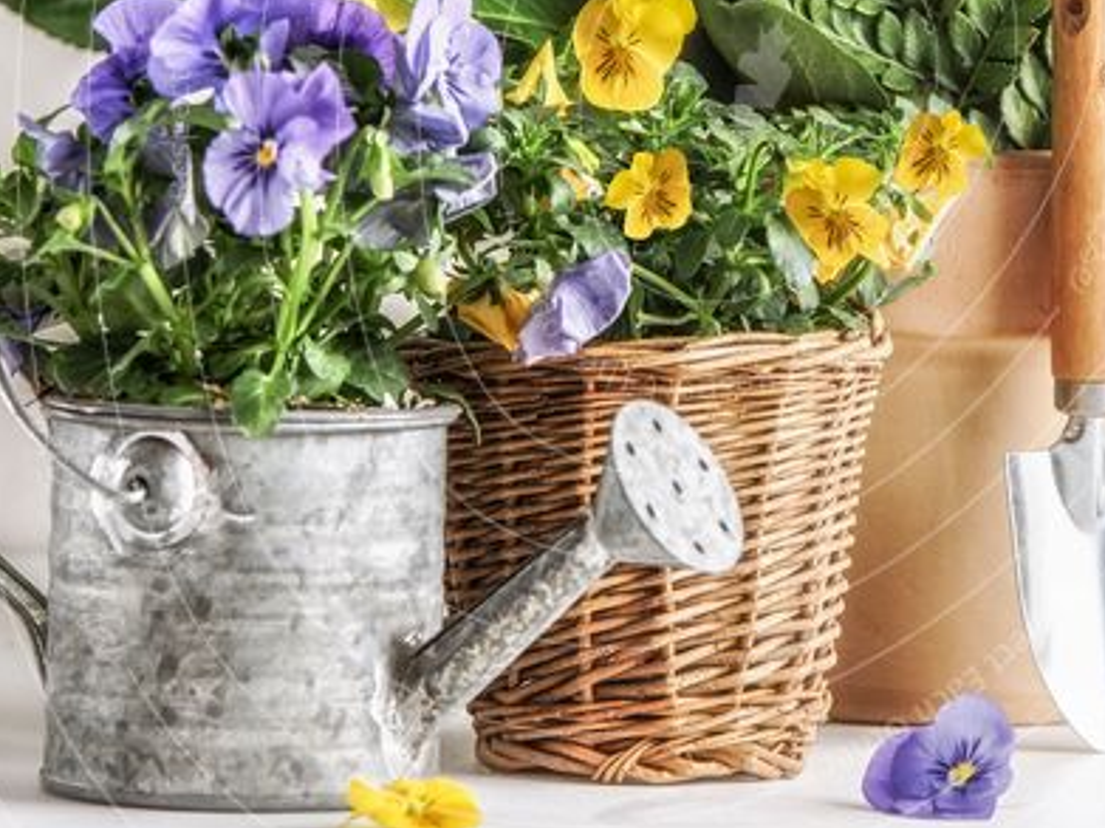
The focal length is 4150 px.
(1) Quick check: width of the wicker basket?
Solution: around 0.13 m
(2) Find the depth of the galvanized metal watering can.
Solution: around 1.15 m
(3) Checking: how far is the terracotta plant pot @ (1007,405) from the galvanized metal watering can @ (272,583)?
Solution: around 0.26 m
